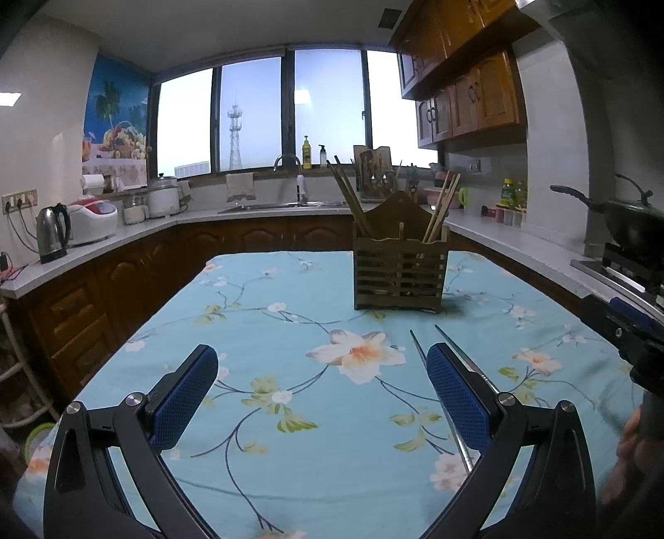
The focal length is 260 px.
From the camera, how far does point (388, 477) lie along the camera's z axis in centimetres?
13.9

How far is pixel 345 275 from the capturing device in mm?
540

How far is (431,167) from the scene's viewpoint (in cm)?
183.0

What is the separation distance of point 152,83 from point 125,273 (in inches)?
81.14

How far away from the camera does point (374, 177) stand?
5.346 feet

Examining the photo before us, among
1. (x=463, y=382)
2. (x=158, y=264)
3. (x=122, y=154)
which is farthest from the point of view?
(x=122, y=154)

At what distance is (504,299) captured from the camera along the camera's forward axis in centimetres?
39.0

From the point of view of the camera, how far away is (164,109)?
1726 mm

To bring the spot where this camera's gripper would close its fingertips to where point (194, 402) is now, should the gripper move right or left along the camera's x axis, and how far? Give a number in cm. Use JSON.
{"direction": "left", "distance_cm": 4.7}

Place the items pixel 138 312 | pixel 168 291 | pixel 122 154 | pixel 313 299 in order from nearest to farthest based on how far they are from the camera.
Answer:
1. pixel 313 299
2. pixel 138 312
3. pixel 168 291
4. pixel 122 154

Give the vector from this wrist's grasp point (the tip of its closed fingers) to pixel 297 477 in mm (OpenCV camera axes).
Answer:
(-16, 116, 13)

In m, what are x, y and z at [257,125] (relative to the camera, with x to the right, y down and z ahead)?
(-0.524, -1.230, 1.851)

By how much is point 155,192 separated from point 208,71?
50.53 inches

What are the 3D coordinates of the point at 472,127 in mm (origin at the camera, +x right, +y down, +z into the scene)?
(793, -754, 993)

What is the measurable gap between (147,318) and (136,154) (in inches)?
61.13

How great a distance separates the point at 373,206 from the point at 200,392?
1.570m

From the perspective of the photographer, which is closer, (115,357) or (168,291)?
(115,357)

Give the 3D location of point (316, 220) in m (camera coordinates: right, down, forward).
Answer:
(-0.018, -0.283, 1.381)

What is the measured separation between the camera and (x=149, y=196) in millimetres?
1506

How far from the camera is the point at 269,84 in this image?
1.735 meters

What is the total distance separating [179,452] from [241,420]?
67mm

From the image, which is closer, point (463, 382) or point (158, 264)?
point (463, 382)

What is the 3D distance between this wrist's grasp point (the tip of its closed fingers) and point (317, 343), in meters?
0.194

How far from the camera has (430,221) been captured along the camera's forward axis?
387 mm

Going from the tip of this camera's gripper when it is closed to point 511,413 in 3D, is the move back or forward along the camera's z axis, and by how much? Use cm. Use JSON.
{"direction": "back", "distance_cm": 7.9}

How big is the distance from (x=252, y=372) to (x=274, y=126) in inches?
82.42

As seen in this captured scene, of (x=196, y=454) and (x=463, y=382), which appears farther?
(x=196, y=454)
